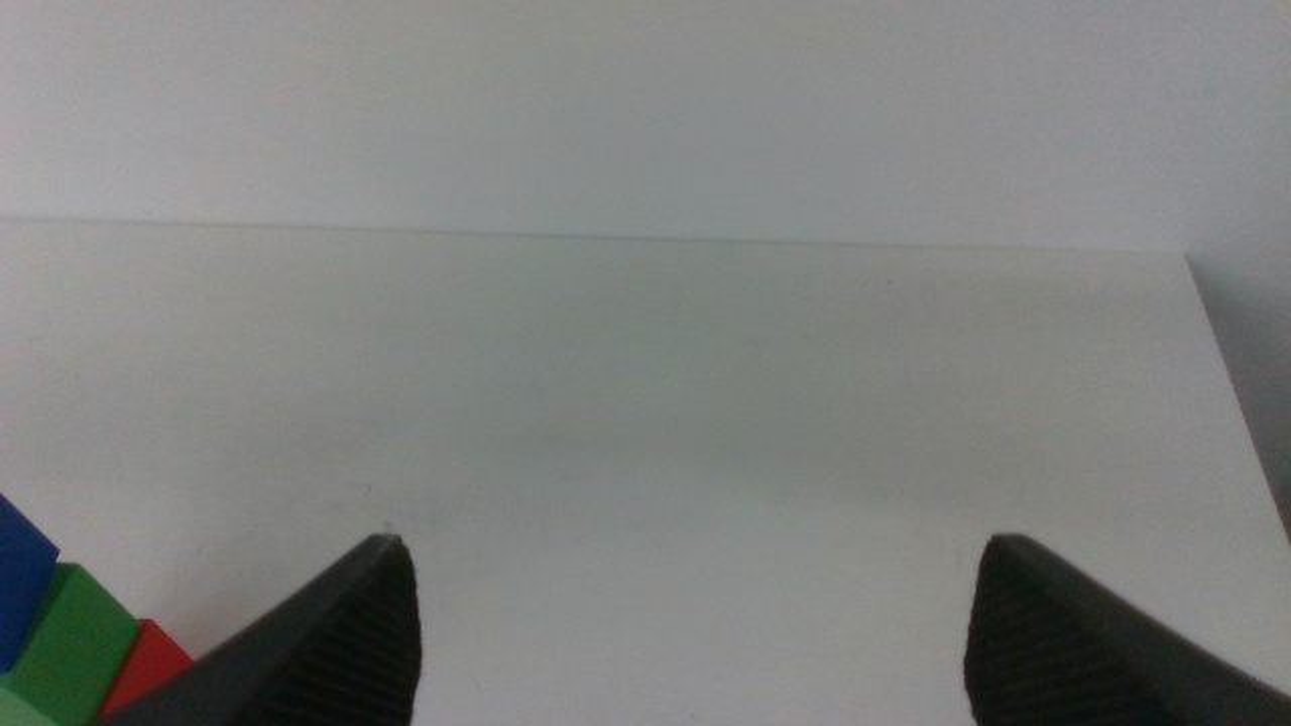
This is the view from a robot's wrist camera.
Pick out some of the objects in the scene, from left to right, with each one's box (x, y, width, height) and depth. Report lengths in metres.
green block: [0, 565, 139, 161]; 0.345 m
blue block: [0, 494, 58, 180]; 0.333 m

